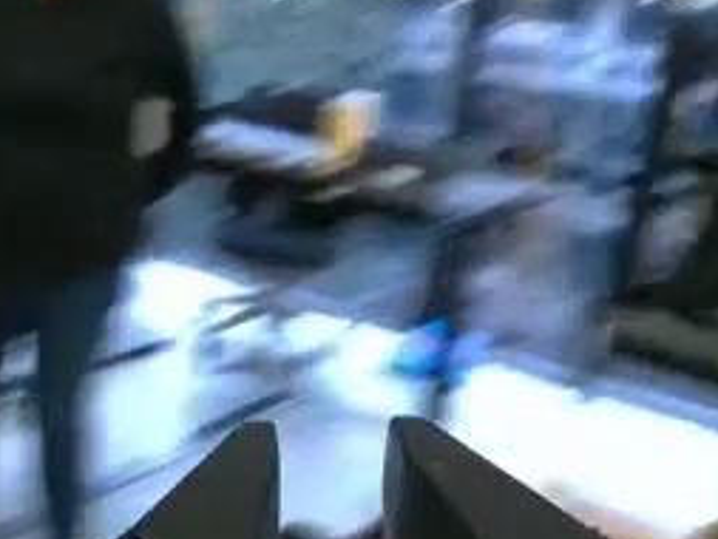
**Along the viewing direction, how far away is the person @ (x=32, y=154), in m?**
I'd say 1.50 m.

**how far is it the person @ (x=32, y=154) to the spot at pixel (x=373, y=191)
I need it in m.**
Somewhere around 1.77 m.

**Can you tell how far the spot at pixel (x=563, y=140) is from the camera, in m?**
It's roughly 3.55 m from the lens.

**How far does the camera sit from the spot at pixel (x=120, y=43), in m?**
It's roughly 1.51 m from the lens.

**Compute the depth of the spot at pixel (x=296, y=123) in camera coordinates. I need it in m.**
I'd estimate 3.45 m.

